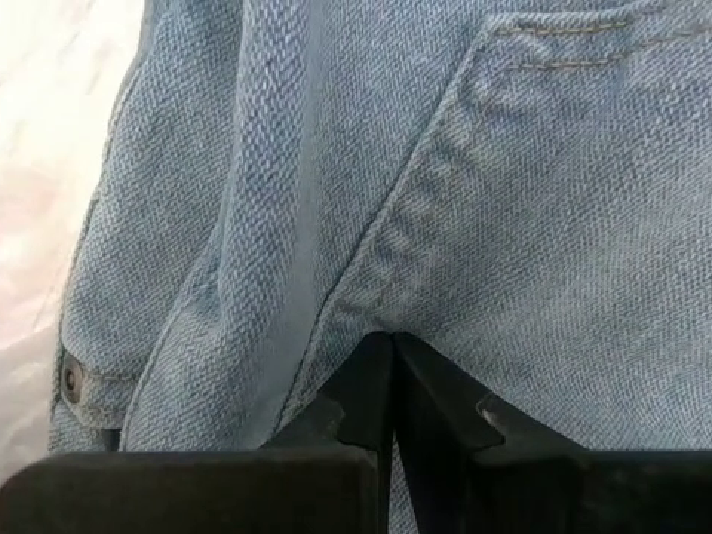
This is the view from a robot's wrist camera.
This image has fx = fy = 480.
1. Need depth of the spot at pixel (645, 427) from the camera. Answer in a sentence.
The estimated depth of the spot at pixel (645, 427) from the camera is 10.7 centimetres.
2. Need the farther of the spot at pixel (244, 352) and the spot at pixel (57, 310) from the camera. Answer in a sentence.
Between the spot at pixel (57, 310) and the spot at pixel (244, 352), the one that lies farther from the camera is the spot at pixel (57, 310).
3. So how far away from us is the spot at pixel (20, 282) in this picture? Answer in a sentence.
In camera coordinates, the spot at pixel (20, 282) has a depth of 11.1 centimetres.
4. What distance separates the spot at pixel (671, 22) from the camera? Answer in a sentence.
In this image, the depth of the spot at pixel (671, 22) is roughly 9.0 centimetres.
